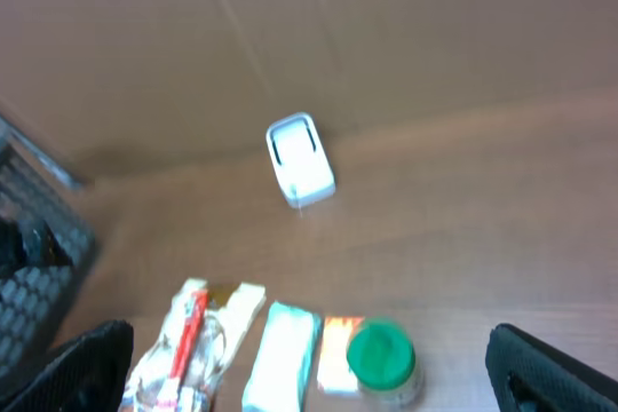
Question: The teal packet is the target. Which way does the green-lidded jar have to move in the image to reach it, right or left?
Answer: left

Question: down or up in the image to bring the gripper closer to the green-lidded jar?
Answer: down

